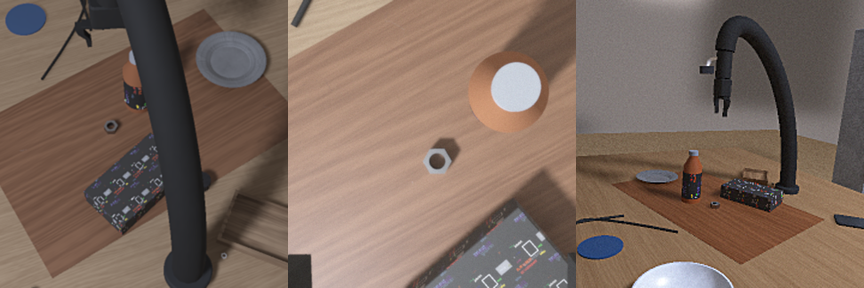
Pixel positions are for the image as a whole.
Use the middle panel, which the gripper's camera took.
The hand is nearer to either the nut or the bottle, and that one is the bottle.
